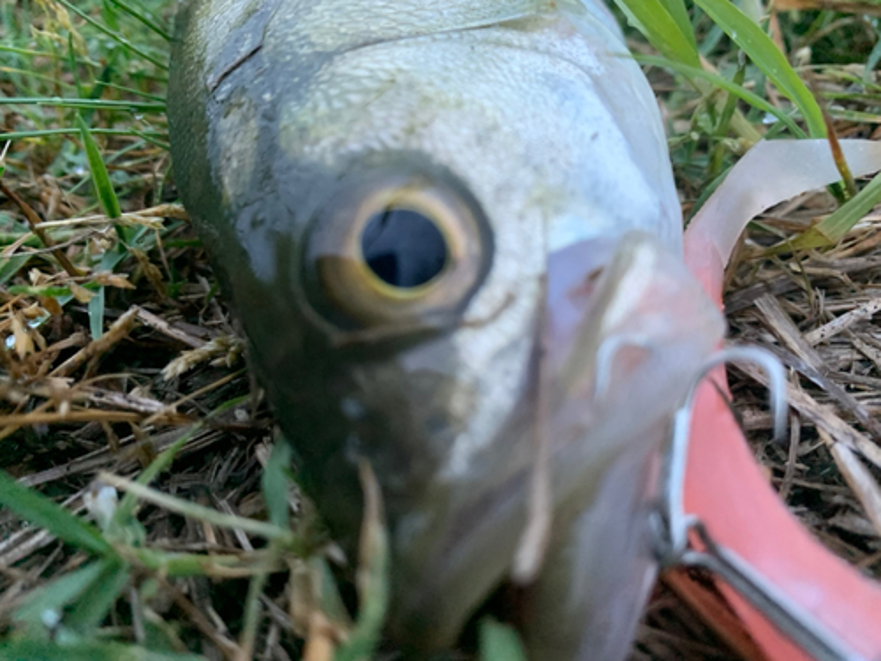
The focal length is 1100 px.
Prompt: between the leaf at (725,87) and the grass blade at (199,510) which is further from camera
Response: The leaf, by depth.

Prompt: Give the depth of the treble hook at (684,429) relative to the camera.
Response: Around 91 mm.

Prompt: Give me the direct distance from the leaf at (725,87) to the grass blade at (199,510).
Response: It's about 75 mm.

